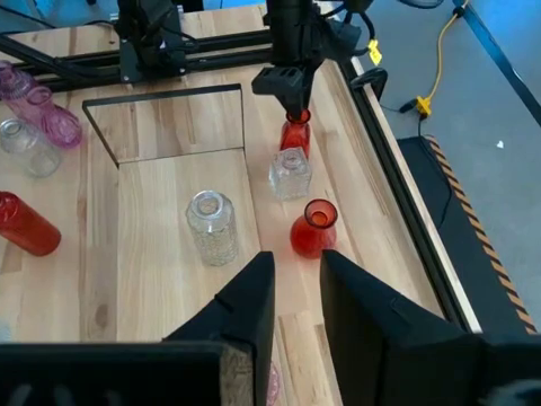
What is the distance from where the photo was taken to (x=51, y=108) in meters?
0.572

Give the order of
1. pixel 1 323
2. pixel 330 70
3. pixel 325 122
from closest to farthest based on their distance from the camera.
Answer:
pixel 1 323, pixel 325 122, pixel 330 70

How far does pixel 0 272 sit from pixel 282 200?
438 mm

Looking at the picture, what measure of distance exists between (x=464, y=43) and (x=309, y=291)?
7.064 feet

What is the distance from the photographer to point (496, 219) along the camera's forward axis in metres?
1.573

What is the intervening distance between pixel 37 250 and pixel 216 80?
437 mm

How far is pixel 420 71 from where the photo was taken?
1.977m

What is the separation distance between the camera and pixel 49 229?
0.528m

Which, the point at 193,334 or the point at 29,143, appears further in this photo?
the point at 29,143

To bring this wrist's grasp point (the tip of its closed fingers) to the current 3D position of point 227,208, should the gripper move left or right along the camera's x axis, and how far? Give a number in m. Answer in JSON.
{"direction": "left", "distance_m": 0.057}

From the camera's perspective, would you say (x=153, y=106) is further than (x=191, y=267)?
Yes

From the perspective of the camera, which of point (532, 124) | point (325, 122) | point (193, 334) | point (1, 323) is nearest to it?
point (193, 334)

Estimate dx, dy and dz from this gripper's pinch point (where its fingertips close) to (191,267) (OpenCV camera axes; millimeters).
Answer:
(-117, 70, 389)

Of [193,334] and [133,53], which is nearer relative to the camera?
[193,334]

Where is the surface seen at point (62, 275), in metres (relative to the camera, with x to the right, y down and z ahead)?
(-0.306, 0.107, 0.529)

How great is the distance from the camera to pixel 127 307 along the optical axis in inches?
18.52

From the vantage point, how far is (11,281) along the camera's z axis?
52.3 centimetres

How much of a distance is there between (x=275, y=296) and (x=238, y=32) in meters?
0.568

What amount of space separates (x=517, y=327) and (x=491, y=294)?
0.442 ft

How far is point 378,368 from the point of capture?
0.213 feet

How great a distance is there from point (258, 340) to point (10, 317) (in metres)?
0.583

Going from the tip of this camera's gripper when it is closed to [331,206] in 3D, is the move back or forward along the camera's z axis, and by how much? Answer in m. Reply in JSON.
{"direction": "forward", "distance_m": 0.372}

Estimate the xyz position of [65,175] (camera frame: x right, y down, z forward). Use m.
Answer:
(-0.346, -0.047, 0.608)

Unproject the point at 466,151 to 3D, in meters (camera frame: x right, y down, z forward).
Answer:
(0.918, -0.241, 1.732)

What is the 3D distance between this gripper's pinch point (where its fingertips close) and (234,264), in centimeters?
40.4

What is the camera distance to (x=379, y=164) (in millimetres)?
639

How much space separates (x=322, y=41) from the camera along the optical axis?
461mm
